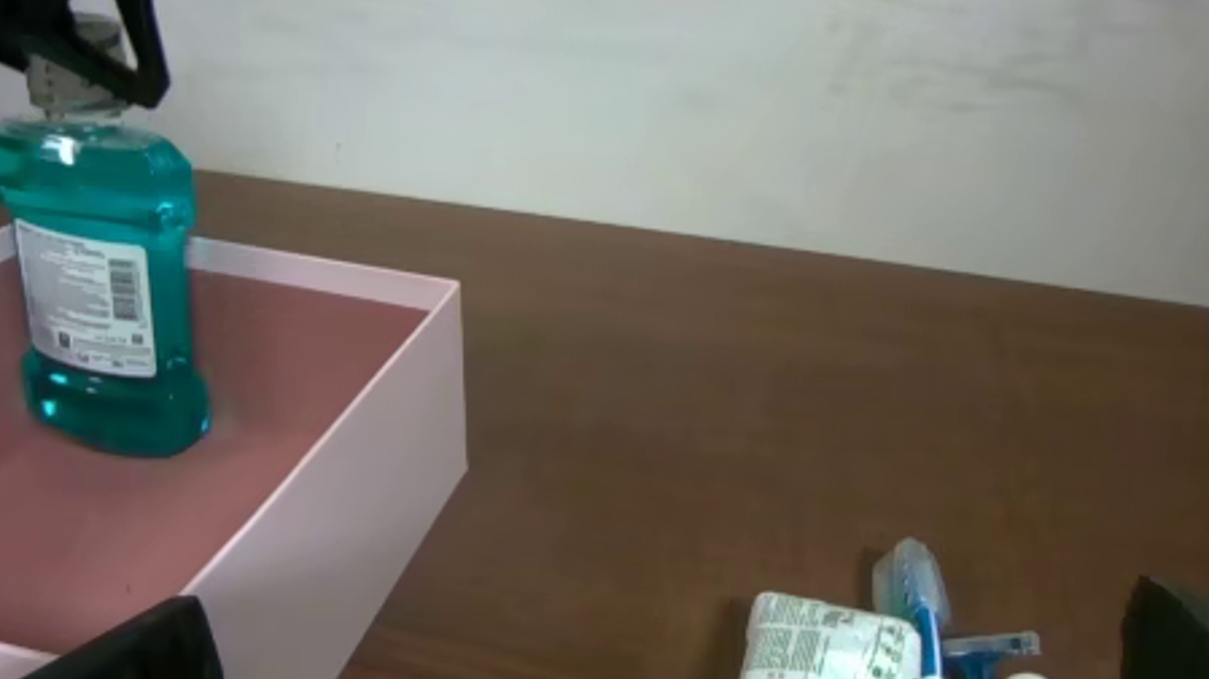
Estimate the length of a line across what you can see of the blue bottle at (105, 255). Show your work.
True span ≈ 5.8 cm
Edges: (24, 268), (183, 243)
Span in pixels = √((183 − 24)² + (268 − 243)²) = 161 px
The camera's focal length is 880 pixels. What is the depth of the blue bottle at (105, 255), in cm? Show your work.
Depth = focal length × true span / span in pixels = 880 × 5.8 / 161 = 31.7 cm
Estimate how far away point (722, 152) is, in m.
0.601
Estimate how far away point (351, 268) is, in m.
0.341
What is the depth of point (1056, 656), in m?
0.316
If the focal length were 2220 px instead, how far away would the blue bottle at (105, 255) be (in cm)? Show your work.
Depth = focal length × true span / span in pixels = 2220 × 5.8 / 161 = 80.0 cm
